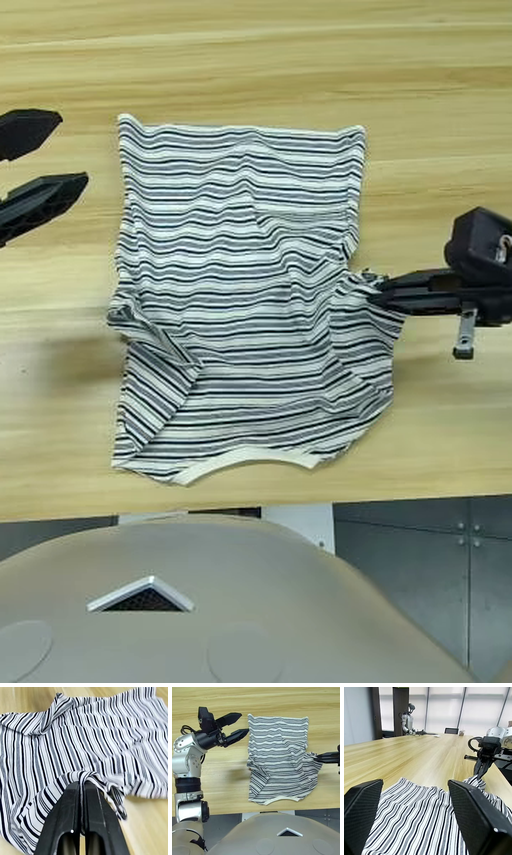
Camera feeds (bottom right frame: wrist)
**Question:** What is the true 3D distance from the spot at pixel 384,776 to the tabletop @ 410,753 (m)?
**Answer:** ~0.399 meters

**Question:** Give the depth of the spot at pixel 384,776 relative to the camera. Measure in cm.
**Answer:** 45.4 centimeters from the camera.

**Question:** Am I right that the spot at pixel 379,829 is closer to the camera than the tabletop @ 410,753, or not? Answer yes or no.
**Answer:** yes

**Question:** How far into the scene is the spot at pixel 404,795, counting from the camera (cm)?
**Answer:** About 33.4 centimeters from the camera.

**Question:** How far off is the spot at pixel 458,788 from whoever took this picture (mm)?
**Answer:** The camera is 80 millimeters from the spot at pixel 458,788.

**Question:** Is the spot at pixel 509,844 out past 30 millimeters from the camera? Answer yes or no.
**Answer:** yes

